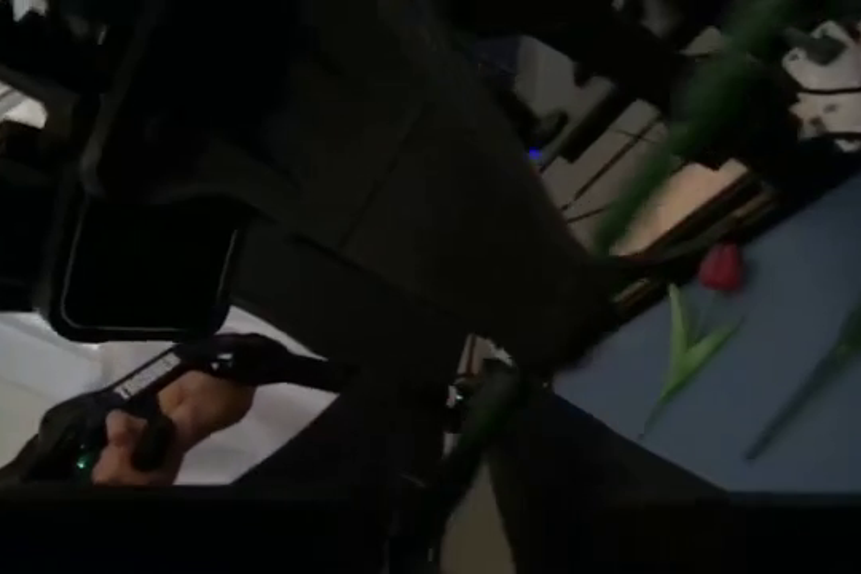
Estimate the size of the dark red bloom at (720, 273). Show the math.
Physical span ≈ 4.4 cm
Edge pixels: (720, 244), (720, 290)
Span in the image = 290 − 244 = 46 px
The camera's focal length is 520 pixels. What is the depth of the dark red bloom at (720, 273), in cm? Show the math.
Distance = focal length × physical span ÷ span in the image = 520 × 4.4 ÷ 46 = 49.7 cm
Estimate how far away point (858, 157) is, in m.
0.442
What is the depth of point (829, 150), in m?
0.451
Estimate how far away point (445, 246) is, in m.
0.081
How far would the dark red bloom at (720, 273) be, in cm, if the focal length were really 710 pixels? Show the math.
Distance = focal length × physical span ÷ span in the image = 710 × 4.4 ÷ 46 = 67.9 cm
